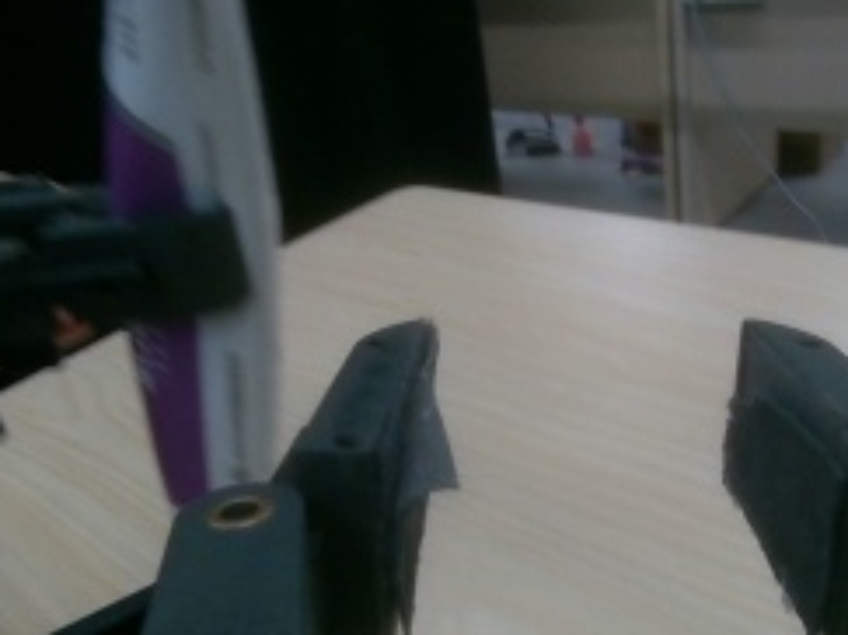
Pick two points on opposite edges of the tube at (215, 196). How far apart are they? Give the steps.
Actual span ≈ 3.4 cm
Endpoints: (120, 211), (275, 188)
Span in pixels = sqrt((275 - 120)^2 + (211 - 188)^2) = 157 px
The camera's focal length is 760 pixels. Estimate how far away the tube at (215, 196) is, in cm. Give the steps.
Distance = focal length * actual span / span in pixels = 760 * 3.4 / 157 = 16.5 cm
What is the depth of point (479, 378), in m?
0.413
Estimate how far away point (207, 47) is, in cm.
15.1
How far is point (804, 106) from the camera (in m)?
1.566
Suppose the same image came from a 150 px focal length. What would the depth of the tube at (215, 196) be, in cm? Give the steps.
Distance = focal length * actual span / span in pixels = 150 * 3.4 / 157 = 3.2 cm
